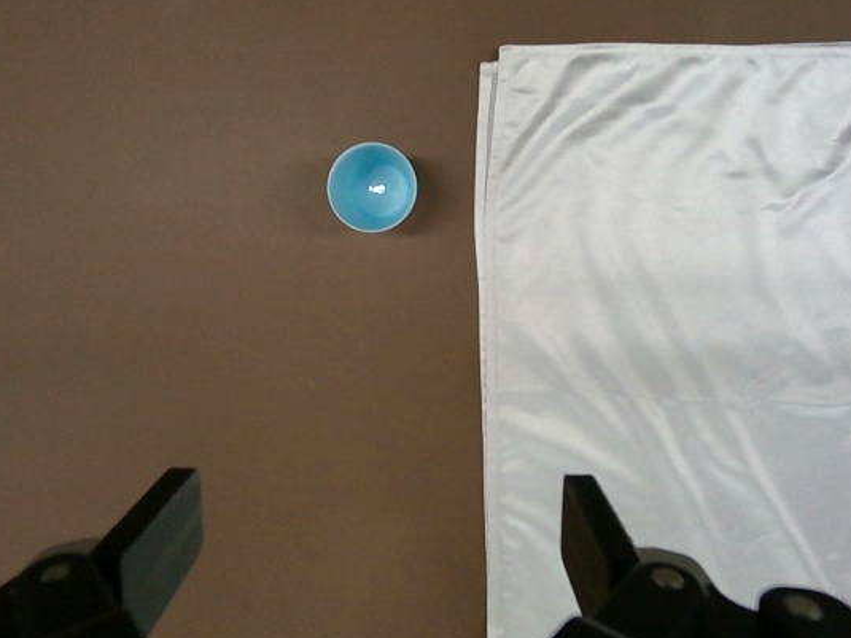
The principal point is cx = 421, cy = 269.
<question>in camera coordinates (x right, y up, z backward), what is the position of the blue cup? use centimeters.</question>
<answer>(-4.5, 8.0, -57.1)</answer>
